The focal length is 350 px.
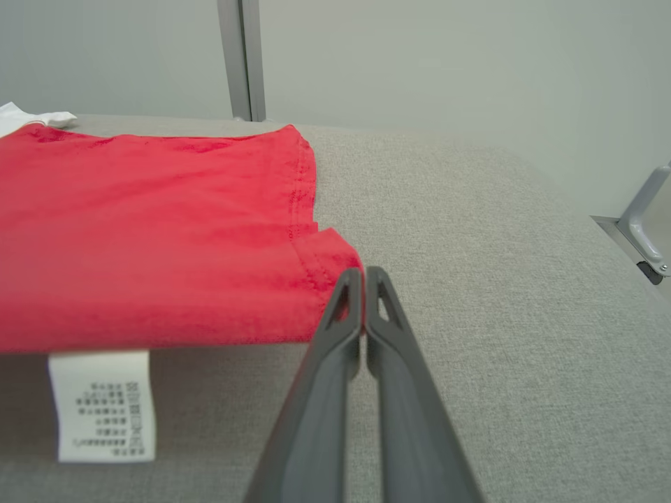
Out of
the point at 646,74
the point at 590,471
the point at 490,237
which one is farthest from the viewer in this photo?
the point at 646,74

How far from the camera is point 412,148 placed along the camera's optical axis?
416 millimetres

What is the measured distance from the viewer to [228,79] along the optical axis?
0.719 meters

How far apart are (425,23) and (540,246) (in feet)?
1.818

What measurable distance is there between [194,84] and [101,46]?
0.182m

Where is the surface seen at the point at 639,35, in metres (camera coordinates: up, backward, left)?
(0.426, -0.621, -0.598)

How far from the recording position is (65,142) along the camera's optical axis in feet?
1.050

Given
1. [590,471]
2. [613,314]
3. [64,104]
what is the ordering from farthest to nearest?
[64,104] → [613,314] → [590,471]

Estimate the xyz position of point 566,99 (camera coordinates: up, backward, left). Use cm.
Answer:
(32.9, -71.0, -49.9)

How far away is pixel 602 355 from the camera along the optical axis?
8.29 inches

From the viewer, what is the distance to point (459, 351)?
0.204 meters

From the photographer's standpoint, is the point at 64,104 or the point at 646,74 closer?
the point at 646,74

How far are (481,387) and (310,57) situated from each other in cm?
68.9

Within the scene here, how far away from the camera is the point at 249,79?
71.8 centimetres

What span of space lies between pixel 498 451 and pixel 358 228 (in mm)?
174

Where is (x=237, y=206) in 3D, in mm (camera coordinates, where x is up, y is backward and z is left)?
(33, -255, 71)

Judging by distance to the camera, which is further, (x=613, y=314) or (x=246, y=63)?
(x=246, y=63)

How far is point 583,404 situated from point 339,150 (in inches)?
12.31

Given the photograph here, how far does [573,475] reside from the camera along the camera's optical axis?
162 mm

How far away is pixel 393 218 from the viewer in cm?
29.3

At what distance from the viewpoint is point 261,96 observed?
740mm

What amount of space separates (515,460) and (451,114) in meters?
0.729

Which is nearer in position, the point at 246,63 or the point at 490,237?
the point at 490,237
